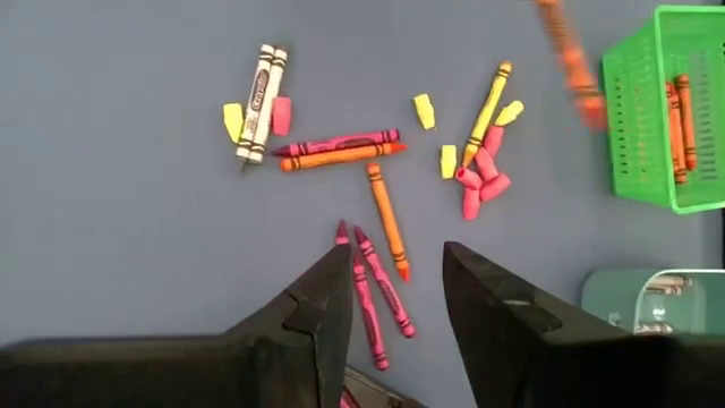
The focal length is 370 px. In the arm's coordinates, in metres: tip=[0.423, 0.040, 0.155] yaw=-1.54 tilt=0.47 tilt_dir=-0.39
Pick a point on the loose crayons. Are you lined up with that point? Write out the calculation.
Loose crayons: pixel (339, 147)
Going straight down, the gripper lands at: (331, 242)
Error right in the picture ≈ 0.004 m
Error up in the picture ≈ 0.067 m
Picture right, in the arm's axes = (cos(yaw), sin(yaw)) = (cos(-1.54), sin(-1.54)) = (0.031, -1.000)
Picture up, in the arm's axes = (-sin(yaw), cos(yaw)) = (1.000, 0.031)
Move = error right × picture right + error up × picture up = 0.004 × (0.031, -1.000) + 0.067 × (1.000, 0.031) = (0.067, -0.002) m
Target = tip + move = (0.423, 0.040) + (0.067, -0.002) = (0.490, 0.038) m
Distance to move = √(0.067² + (-0.002)²) = 0.067 m
Lined up (within 0.02 m)? 0.067 ≥ 0.02, so no
